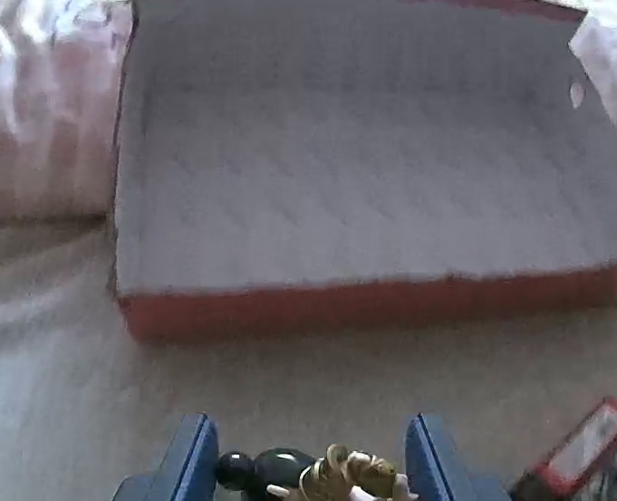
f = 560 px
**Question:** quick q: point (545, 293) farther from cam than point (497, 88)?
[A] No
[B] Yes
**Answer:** [A] No

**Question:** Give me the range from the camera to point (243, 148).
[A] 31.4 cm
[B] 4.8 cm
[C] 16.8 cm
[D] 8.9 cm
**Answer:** [A] 31.4 cm

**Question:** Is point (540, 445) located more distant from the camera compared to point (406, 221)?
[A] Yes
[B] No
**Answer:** [B] No

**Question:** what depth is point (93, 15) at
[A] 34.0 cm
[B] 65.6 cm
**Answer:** [A] 34.0 cm

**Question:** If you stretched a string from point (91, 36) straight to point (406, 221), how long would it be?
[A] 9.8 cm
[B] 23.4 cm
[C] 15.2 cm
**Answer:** [B] 23.4 cm

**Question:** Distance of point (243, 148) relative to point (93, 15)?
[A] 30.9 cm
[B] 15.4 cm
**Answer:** [B] 15.4 cm

